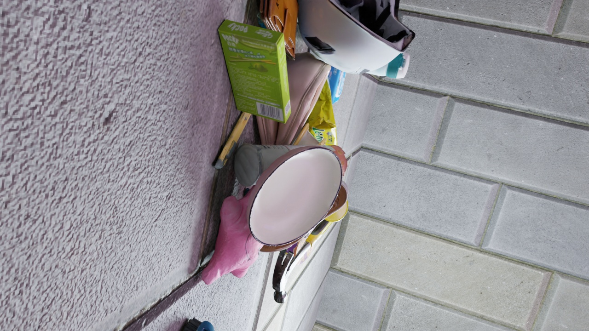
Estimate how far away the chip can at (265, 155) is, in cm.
75.6
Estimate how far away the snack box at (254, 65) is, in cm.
59.6
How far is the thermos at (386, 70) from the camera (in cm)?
96.1
